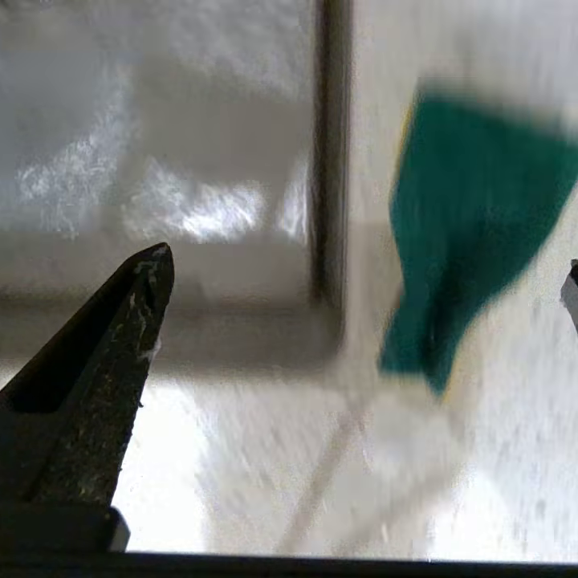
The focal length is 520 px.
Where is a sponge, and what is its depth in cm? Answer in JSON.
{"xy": [476, 232], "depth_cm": 19.1}
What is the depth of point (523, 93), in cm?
19.4
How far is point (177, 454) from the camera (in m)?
0.191
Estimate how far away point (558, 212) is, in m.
0.192
